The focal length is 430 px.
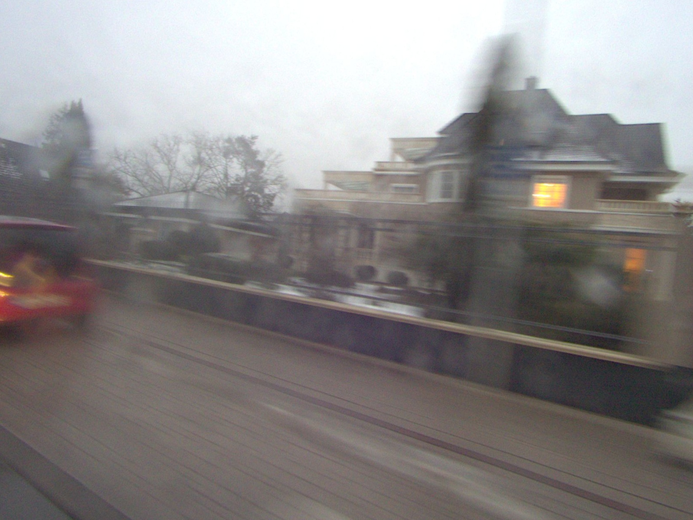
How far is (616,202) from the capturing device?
23368 millimetres

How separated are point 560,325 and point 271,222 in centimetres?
488

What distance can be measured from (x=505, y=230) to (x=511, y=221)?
0.13 m

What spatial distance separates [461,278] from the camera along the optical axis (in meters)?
6.88

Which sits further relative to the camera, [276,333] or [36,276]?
[276,333]

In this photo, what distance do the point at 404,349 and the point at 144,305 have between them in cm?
545

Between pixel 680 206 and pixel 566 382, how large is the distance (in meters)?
2.22

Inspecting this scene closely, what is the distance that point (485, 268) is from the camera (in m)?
5.93

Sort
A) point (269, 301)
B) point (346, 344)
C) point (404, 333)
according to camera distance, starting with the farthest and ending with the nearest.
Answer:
point (269, 301) > point (346, 344) > point (404, 333)

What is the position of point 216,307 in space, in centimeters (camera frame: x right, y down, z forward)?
(-252, 89, 819)

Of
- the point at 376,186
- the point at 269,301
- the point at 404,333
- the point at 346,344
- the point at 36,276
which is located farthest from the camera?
the point at 376,186

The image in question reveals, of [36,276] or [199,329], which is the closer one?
[36,276]

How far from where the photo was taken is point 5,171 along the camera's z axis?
3365 centimetres

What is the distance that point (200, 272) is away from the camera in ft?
33.4

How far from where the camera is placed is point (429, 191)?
27317 millimetres

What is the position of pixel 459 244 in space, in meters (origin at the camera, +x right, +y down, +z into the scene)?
(1.82, -0.23, 6.91)

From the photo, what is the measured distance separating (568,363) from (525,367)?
49 centimetres

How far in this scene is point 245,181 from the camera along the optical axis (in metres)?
64.5

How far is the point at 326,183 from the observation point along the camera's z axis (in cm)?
3349

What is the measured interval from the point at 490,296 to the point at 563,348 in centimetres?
100

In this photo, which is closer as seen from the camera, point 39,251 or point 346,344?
point 39,251

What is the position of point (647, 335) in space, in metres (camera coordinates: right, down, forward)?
(3.52, 0.85, 5.05)

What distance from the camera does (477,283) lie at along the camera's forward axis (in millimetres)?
6784
